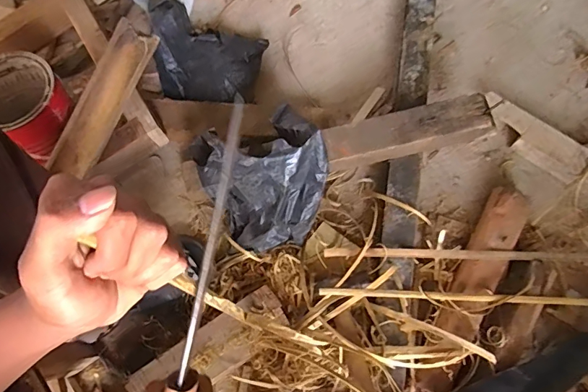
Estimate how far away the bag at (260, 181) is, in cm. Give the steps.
Edge pixels: (213, 133), (255, 253)
Actual size: about 19.8 cm
Size in the image = sqrt((255 - 213)^2 + (253 - 133)^2) = 127 px
Focal length: about 420 px
Distance = focal length * actual size / size in the image = 420 * 19.8 / 127 = 65.5 cm
